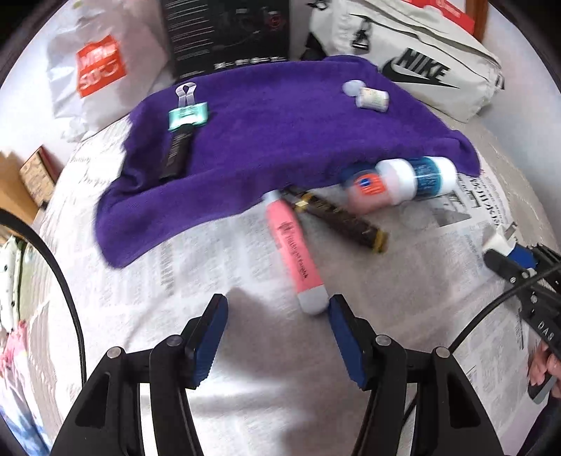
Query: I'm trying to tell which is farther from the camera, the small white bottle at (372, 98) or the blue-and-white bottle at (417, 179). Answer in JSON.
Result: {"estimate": "small white bottle"}
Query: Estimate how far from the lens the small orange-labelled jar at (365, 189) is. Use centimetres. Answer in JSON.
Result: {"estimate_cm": 13.8}
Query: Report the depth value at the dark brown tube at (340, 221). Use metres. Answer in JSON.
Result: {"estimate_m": 0.135}
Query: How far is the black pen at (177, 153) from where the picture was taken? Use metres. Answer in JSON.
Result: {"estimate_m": 0.166}
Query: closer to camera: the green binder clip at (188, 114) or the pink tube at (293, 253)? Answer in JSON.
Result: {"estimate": "pink tube"}
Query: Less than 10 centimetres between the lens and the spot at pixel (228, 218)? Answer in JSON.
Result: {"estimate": false}
